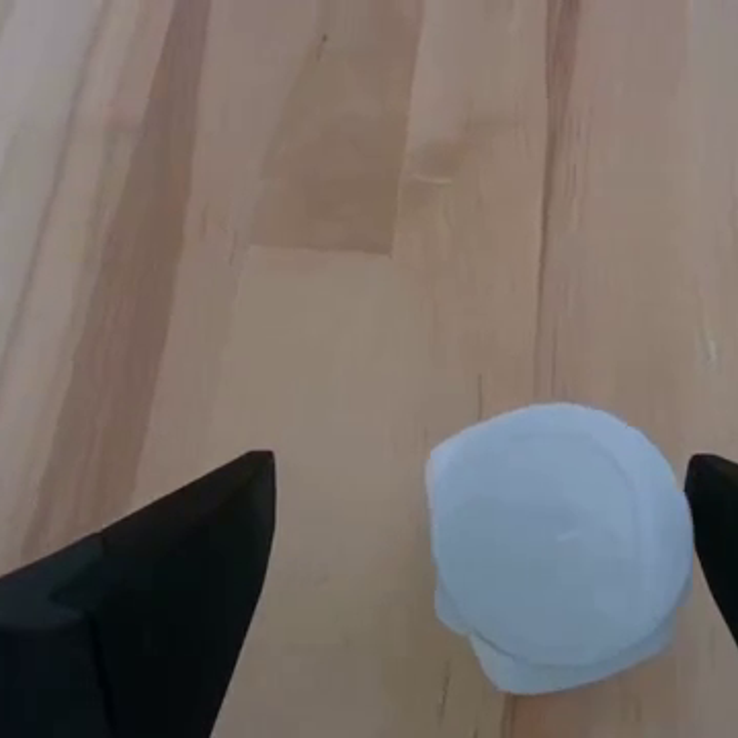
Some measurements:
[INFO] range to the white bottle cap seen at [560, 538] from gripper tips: 0.6 inches
